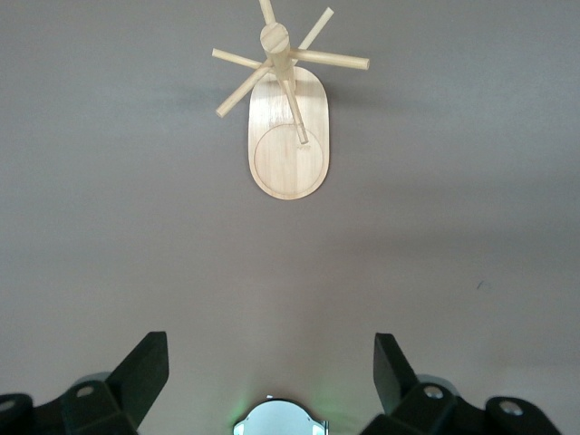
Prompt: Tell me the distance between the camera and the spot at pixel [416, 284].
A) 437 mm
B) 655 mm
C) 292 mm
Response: B) 655 mm

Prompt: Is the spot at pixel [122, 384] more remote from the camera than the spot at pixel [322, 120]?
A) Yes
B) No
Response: B) No

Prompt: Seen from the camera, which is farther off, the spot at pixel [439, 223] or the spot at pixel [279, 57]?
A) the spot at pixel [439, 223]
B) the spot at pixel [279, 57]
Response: A) the spot at pixel [439, 223]

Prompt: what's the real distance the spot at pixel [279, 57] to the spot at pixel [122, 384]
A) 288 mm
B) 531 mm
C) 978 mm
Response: A) 288 mm

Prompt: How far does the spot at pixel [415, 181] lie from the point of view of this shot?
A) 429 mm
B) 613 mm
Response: B) 613 mm

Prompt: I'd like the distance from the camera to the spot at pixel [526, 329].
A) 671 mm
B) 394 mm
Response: A) 671 mm

